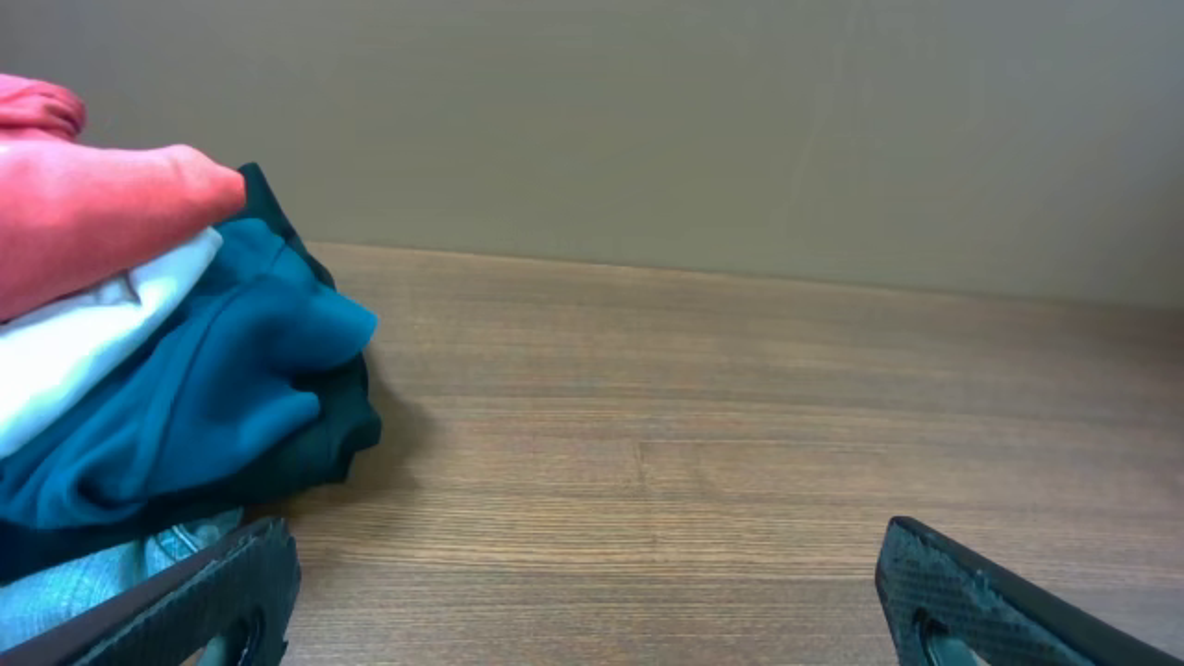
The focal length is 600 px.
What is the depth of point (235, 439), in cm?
24.2
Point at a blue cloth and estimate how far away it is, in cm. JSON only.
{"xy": [198, 404], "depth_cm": 23.3}
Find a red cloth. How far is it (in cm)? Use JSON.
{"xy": [104, 206], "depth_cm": 22.9}
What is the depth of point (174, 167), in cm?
25.0
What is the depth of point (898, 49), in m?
0.538
